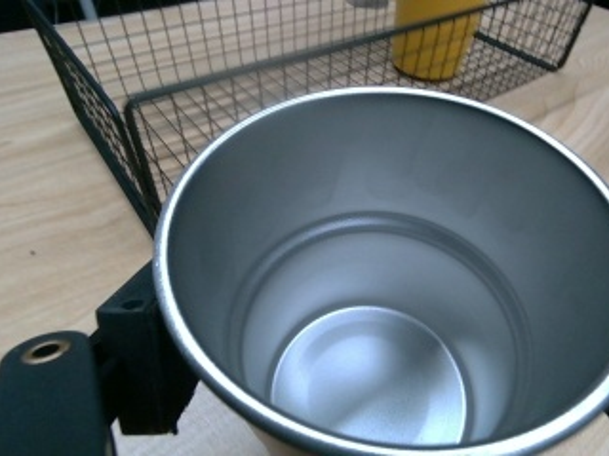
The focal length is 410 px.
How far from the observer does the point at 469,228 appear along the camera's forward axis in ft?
0.313

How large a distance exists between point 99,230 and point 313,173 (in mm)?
167

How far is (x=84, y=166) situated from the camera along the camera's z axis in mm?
258

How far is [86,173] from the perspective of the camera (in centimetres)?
25.3

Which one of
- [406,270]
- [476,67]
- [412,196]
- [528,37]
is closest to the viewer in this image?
[412,196]

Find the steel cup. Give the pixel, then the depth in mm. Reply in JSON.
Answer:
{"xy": [402, 276], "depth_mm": 122}

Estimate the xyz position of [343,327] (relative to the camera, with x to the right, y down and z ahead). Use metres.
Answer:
(0.013, 0.033, 0.136)

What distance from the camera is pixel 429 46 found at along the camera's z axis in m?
0.311

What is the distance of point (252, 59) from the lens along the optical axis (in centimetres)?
35.8

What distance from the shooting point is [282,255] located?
0.104m

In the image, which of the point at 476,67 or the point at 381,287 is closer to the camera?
the point at 381,287

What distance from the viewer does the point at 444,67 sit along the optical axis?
0.324 metres

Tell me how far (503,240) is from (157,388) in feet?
0.245

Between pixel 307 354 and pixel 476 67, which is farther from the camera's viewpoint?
pixel 476 67

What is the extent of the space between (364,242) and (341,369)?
4.1 cm

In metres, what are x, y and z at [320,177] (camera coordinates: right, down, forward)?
(0.004, -0.012, 0.096)

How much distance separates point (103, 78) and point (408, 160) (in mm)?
314

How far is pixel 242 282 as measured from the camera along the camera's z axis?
0.093 metres
